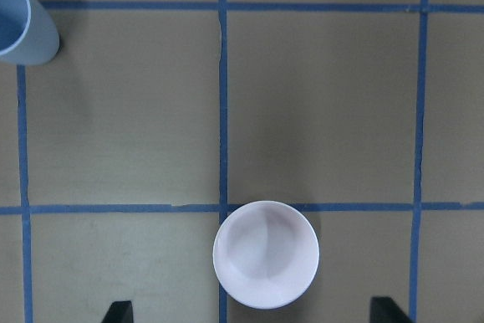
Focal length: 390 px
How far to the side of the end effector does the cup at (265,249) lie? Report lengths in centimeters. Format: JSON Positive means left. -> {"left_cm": -4.2}
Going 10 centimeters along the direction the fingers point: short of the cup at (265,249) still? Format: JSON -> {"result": true}
